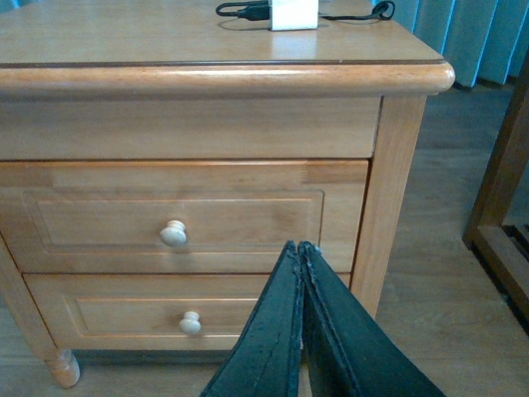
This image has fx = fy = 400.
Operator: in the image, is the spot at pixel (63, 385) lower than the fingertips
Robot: Yes.
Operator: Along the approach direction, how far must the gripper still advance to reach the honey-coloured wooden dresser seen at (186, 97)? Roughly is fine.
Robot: Looks like 0.23 m.
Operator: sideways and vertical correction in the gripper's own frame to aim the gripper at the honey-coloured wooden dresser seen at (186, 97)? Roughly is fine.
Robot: Move 0.07 m left and 0.05 m down.
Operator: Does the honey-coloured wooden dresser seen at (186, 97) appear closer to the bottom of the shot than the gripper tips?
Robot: No.
